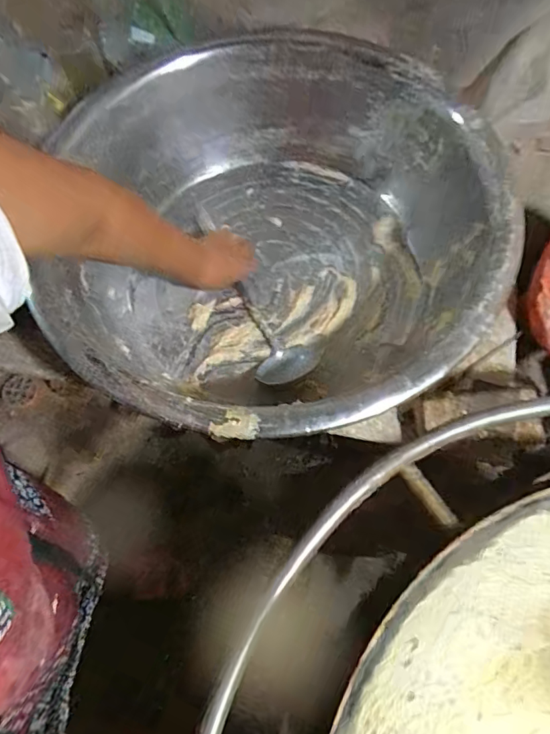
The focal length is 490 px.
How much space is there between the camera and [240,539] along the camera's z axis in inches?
50.70

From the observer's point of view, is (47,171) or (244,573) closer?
(47,171)

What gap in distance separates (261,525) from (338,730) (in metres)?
0.947

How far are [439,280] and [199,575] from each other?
0.971 m

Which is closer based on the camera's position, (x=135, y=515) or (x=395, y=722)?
(x=395, y=722)

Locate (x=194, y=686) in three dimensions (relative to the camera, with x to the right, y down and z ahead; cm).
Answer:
(-19.4, 76.4, 117.2)

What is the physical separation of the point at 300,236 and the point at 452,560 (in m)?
0.555

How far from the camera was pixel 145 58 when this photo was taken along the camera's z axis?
2.675 feet

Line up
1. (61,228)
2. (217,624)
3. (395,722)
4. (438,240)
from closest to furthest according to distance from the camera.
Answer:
(395,722) < (61,228) < (438,240) < (217,624)

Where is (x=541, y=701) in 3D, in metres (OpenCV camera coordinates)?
(0.200, 0.251, 0.367)

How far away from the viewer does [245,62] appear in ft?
2.489

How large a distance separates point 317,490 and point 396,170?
2.669 ft

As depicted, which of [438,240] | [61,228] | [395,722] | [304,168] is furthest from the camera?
[304,168]

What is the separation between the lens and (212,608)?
4.073ft

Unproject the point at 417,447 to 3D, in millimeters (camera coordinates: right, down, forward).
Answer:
(140, 79, 480)

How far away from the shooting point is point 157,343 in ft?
2.395

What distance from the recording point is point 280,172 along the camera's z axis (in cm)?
84.8

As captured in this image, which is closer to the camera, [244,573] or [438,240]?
[438,240]

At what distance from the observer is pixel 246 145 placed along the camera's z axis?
0.847m

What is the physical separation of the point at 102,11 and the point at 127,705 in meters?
1.416

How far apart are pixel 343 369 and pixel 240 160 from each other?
0.430m

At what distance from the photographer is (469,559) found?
41.4cm

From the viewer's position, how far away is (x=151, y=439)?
1.378m
